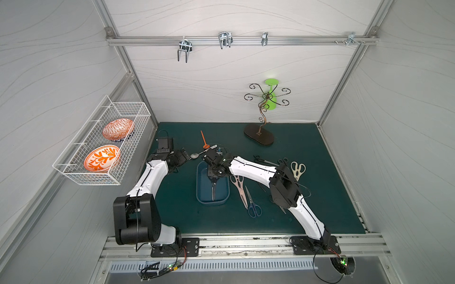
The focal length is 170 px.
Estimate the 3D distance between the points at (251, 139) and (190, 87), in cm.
50.2
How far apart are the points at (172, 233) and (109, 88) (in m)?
0.704
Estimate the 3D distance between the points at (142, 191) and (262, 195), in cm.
61.7
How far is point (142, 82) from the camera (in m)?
1.007
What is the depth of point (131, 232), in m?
0.432
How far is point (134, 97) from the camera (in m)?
1.002
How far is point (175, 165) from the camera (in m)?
0.762
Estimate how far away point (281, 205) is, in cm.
60.7
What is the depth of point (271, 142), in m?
1.121
